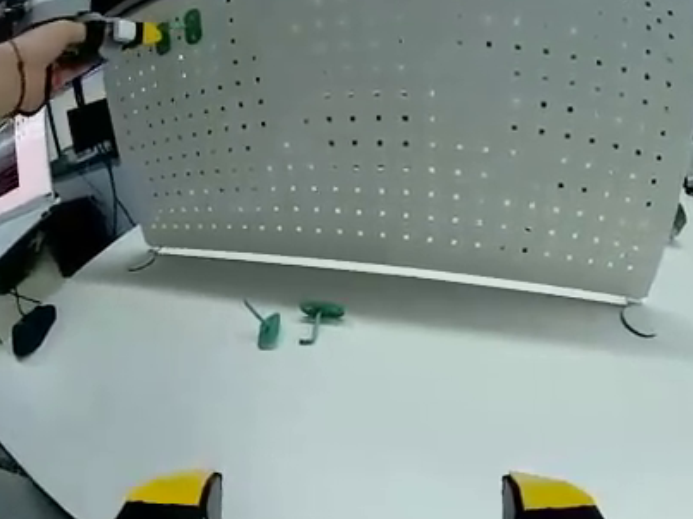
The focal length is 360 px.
1. If you stretched a string from the surface at (513,322) straight to the round white table located at (473,451), how long would it be?
15.5 centimeters
2. Report the depth value at the white perforated mounting plate located at (439,91).
30.5 centimeters
3. Find which of the round white table located at (473,451) and the surface at (233,160) lies farther from the camera.
the surface at (233,160)
4. How far from the camera would you say the surface at (442,30) is?
27.3 centimeters
5. Which is closest to the camera between the surface at (408,298) and the surface at (459,518)?
the surface at (459,518)
6. The surface at (635,232) is how far from the camera?
29.5 centimeters
7. What's the depth to the surface at (513,322)?
33.2 centimeters
